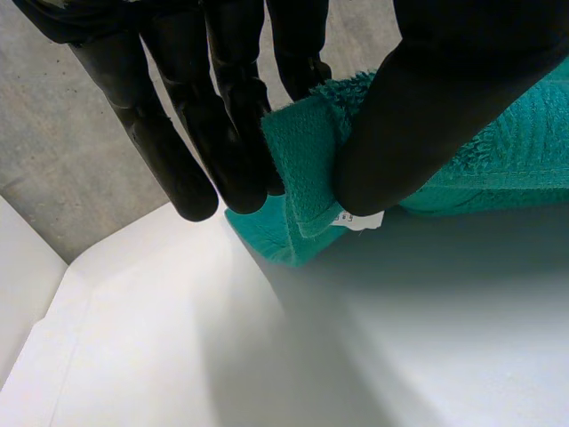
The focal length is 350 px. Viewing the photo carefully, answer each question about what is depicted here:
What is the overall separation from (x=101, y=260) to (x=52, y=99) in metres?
0.229

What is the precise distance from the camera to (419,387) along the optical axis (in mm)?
163

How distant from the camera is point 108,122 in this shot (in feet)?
1.645

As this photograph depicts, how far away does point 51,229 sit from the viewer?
1.726ft

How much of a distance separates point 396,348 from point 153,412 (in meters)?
0.151

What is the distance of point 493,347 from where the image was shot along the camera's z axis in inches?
6.43

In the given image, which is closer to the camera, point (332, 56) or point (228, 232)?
point (228, 232)

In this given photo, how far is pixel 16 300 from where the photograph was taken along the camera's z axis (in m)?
0.395

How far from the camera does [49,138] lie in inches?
19.08

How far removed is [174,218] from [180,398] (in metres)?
0.312

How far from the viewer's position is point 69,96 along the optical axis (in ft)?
1.559

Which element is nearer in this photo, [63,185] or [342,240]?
[342,240]

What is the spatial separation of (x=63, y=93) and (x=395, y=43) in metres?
0.525

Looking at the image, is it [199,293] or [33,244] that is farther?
[33,244]

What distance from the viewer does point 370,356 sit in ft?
0.611

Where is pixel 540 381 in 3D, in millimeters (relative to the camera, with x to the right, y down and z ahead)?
(106, 68, 143)

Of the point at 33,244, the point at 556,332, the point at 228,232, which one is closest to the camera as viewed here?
the point at 556,332

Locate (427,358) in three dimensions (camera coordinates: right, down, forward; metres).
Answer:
(0.071, 0.071, 0.173)

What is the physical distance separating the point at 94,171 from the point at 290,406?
18.66 inches

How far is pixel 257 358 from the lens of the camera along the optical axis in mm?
214

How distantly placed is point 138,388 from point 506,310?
0.231 m

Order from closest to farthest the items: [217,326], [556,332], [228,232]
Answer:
[556,332] → [217,326] → [228,232]

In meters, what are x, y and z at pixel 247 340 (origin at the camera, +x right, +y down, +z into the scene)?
(-0.025, 0.082, 0.231)
